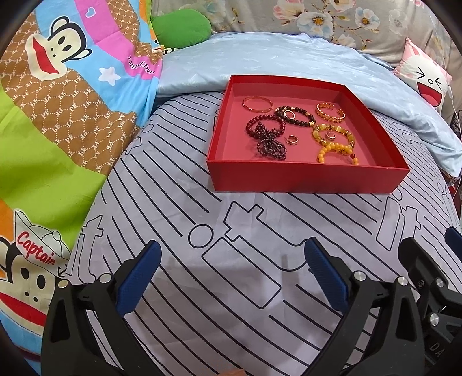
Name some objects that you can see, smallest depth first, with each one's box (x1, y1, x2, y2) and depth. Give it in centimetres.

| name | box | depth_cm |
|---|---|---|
| red box | [207, 75, 409, 194] | 15.8 |
| gold ring | [285, 135, 299, 145] | 24.0 |

